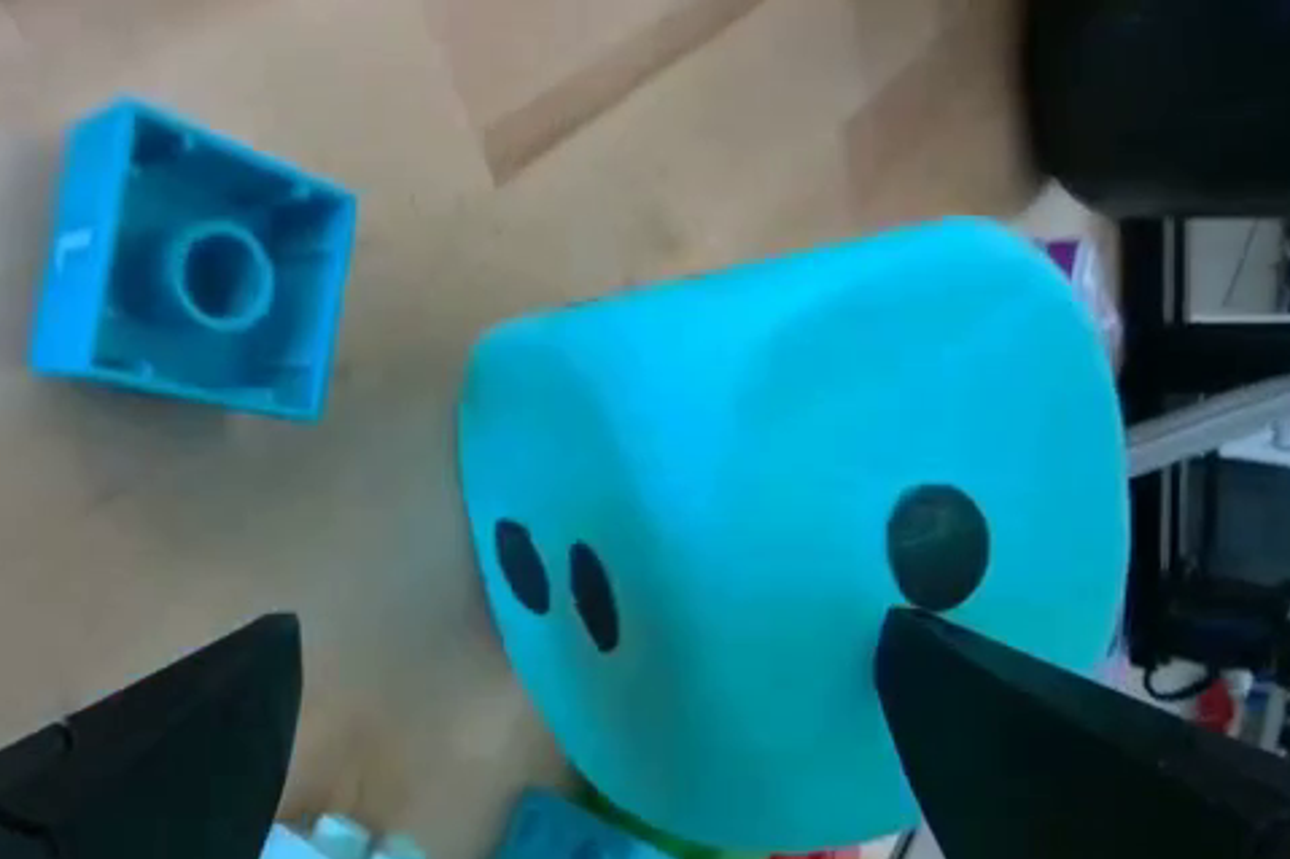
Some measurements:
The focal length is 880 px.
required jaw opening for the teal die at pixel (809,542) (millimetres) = 103
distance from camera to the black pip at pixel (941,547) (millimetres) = 114
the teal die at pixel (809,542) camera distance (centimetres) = 10.7
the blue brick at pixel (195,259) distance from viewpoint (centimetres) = 10.8
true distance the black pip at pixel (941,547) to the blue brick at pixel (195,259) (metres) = 0.102
